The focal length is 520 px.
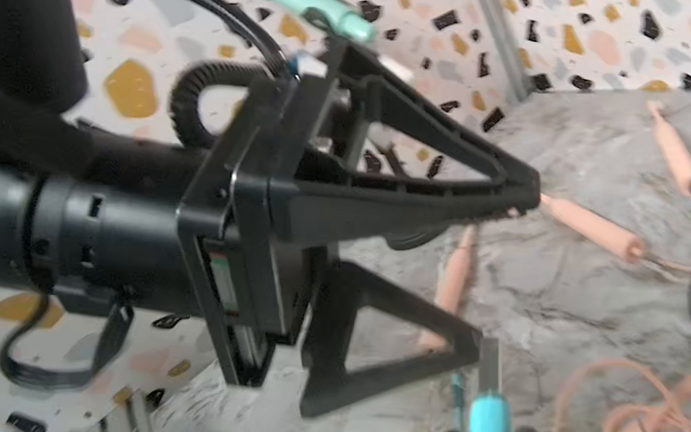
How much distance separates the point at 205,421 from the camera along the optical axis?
619 millimetres

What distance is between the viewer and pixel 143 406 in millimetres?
727

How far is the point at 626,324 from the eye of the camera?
1.253 ft

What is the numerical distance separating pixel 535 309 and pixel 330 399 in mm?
292

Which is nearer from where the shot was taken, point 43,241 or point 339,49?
point 339,49

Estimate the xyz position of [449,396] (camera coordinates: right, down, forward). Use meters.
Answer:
(0.090, 0.139, 0.441)

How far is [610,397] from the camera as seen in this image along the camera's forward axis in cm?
34.7

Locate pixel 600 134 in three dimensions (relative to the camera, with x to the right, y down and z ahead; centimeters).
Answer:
(33.8, -9.9, 62.7)

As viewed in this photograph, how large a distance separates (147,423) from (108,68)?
0.382m

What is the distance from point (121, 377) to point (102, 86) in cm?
33.0

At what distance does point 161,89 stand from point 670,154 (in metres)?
0.615

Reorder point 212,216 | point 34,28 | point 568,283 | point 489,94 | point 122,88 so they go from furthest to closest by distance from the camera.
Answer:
point 489,94 > point 122,88 > point 568,283 > point 34,28 > point 212,216

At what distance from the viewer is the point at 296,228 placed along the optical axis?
0.141 m

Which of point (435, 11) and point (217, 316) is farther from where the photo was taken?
point (435, 11)

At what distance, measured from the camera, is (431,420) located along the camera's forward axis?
43.3cm

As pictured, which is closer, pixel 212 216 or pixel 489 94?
pixel 212 216

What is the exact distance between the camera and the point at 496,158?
158mm

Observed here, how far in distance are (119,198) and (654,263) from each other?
15.96 inches

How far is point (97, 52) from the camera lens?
0.698m

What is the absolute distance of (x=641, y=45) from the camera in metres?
0.658

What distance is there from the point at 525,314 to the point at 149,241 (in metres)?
0.359

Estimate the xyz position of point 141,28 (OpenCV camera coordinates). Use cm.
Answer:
(-23.3, -21.6, 70.7)

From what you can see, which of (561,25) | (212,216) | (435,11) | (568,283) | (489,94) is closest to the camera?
(212,216)
